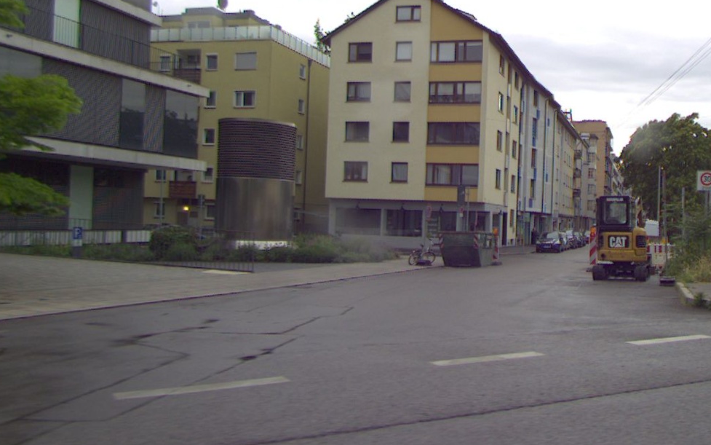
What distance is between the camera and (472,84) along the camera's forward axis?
4883 centimetres

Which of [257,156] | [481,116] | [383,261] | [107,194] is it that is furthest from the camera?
[481,116]

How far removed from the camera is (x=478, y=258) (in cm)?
3033

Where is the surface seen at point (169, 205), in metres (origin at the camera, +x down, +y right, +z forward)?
(-1.31, -14.11, 58.81)

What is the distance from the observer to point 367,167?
51533mm

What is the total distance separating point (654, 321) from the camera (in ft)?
32.7

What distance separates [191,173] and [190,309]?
4724 cm

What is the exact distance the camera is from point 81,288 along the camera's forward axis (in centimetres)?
1385

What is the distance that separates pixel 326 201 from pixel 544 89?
2292cm

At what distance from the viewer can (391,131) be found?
168 ft

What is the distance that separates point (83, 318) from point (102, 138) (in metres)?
24.4

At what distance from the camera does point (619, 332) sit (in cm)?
910

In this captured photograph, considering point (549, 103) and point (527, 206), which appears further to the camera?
point (549, 103)

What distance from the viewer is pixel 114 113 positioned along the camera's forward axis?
110ft

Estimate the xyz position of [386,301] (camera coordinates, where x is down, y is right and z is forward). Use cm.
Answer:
(134, 58, 1279)

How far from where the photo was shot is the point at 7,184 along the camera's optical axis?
1446 centimetres

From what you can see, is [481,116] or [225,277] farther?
[481,116]

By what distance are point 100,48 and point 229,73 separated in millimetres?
20240

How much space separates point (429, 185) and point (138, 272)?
3401 cm

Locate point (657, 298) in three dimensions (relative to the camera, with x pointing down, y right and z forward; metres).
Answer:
(1.39, 5.67, 12.84)

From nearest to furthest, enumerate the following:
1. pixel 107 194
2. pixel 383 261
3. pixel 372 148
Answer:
1. pixel 383 261
2. pixel 107 194
3. pixel 372 148

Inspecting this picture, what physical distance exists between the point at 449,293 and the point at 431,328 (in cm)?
481
